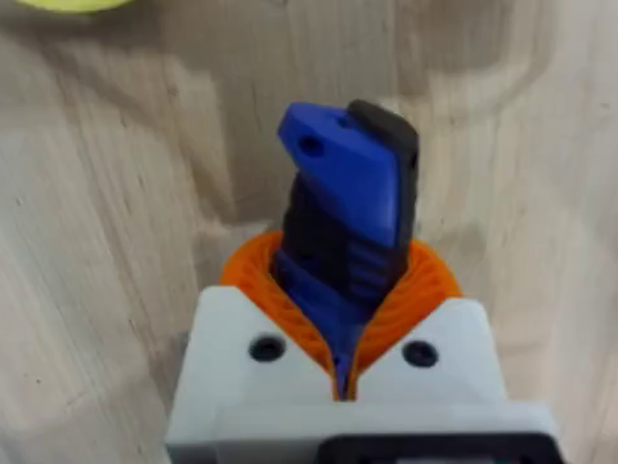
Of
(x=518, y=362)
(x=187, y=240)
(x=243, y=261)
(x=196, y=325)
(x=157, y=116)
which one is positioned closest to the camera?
(x=196, y=325)

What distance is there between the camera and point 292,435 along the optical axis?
107mm

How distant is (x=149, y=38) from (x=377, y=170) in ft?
0.342

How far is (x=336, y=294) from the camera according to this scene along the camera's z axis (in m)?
0.169

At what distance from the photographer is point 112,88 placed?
187 mm

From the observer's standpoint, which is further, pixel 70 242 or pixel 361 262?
pixel 70 242

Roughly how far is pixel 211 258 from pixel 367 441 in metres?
0.138

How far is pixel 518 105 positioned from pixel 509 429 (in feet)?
0.510

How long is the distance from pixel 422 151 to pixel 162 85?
0.378ft

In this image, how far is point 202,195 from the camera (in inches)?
8.27

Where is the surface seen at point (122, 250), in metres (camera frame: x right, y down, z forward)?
(-0.084, 0.008, 0.217)

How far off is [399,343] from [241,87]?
0.393 feet

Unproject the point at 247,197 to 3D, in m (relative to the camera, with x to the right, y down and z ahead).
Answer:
(-0.027, -0.015, 0.213)

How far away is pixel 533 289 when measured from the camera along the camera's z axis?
0.258 m

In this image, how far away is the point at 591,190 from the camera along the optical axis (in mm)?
235

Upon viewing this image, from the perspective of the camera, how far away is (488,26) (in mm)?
194

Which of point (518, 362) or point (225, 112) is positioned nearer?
point (225, 112)

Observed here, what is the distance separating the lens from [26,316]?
0.225 m

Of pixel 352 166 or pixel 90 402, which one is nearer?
pixel 352 166

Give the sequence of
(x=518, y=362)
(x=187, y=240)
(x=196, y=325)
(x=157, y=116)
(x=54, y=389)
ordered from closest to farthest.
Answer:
(x=196, y=325) < (x=157, y=116) < (x=187, y=240) < (x=54, y=389) < (x=518, y=362)

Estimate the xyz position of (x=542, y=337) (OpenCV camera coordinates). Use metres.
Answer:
(0.138, 0.062, 0.274)

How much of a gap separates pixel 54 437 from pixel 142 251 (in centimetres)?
12.5

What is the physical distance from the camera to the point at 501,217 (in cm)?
23.5
